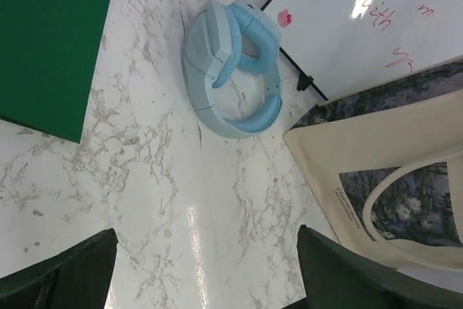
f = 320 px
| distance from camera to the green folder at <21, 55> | 13 inches |
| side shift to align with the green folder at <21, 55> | left by 8 inches |
